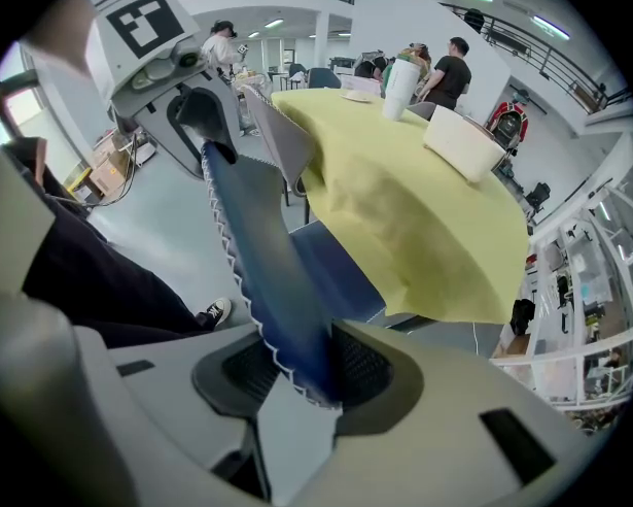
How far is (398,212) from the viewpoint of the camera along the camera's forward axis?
0.293 meters

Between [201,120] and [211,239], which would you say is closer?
[201,120]

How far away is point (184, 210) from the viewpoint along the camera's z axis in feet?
3.607

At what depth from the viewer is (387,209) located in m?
0.315

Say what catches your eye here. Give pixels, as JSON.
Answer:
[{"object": "backrest", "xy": [256, 256]}]

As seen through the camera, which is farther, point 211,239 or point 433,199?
point 211,239

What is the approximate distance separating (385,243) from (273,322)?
359 mm

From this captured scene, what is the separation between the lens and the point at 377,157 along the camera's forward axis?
28.5 cm

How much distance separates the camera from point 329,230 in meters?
0.507

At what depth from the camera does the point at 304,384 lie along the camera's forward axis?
2.54 inches

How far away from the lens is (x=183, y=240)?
974 millimetres

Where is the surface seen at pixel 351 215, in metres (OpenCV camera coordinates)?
(0.103, -0.109, 0.439)

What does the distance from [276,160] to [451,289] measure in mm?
689

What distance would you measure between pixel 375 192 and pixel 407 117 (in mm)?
553

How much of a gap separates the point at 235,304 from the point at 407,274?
2.964 feet

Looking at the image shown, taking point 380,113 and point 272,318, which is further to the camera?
point 380,113

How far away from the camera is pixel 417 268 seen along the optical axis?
0.312 metres

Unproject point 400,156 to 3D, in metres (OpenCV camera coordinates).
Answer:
(0.200, -0.225, 0.300)
